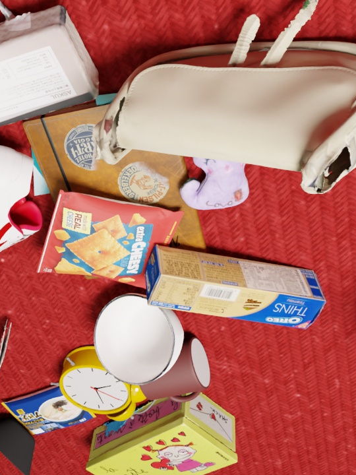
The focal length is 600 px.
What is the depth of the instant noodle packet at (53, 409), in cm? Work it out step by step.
Endpoints: (2, 403), (94, 416)
True span ≈ 15.1 cm
Apparent span = √((94 - 2)² + (416 - 403)²) = 93 px
Distance = focal length · true span / apparent span = 600 · 15.1 / 93 = 97.4 cm
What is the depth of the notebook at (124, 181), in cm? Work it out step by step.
Endpoints: (23, 123), (205, 249)
True span ≈ 25.6 cm
Apparent span = √((205 - 23)² + (249 - 123)²) = 221 px
Distance = focal length · true span / apparent span = 600 · 25.6 / 221 = 69.5 cm
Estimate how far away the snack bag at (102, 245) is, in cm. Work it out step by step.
Endpoints: (49, 224), (168, 245)
True span ≈ 14.2 cm
Apparent span = √((168 - 49)² + (245 - 224)²) = 121 px
Distance = focal length · true span / apparent span = 600 · 14.2 / 121 = 70.4 cm
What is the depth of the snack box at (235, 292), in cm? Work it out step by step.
Endpoints: (145, 273), (325, 303)
True span ≈ 21.8 cm
Apparent span = √((325 - 145)² + (303 - 273)²) = 182 px
Distance = focal length · true span / apparent span = 600 · 21.8 / 182 = 71.9 cm
